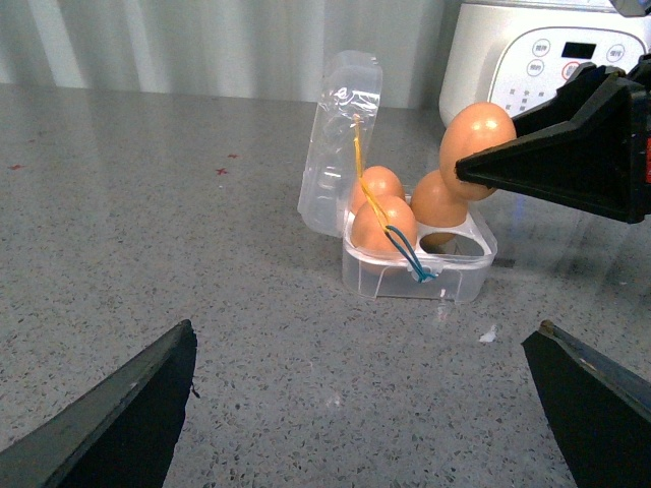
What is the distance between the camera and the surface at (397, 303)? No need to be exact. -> 264 millimetres
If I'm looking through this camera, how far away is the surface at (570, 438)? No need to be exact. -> 86 millimetres
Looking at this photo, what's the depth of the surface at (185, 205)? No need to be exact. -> 365 millimetres
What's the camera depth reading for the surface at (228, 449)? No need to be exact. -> 176 millimetres
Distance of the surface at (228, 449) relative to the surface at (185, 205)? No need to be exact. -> 243 millimetres
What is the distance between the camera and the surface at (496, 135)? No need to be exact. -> 227 millimetres
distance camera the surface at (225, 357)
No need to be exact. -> 219 millimetres
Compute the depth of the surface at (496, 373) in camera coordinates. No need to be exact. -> 220 millimetres
